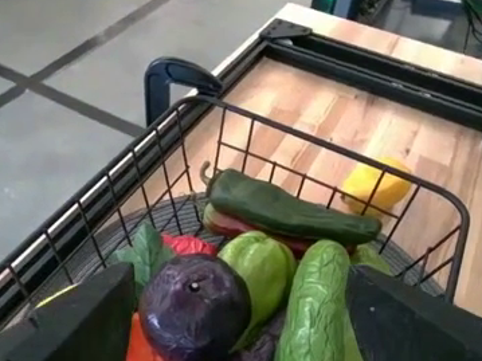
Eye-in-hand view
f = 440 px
Does the purple eggplant lie within 90 mm of the gripper's fingertips in a direct line? Reply YES or NO.

NO

With respect to the purple eggplant, does the green pepper appear down or up in the frame?

up

Moving the purple eggplant toward the green cucumber: is that a move to the left or to the right in this view?

right

Is the claw hovering to the right of the green pepper? Reply YES or NO.

NO

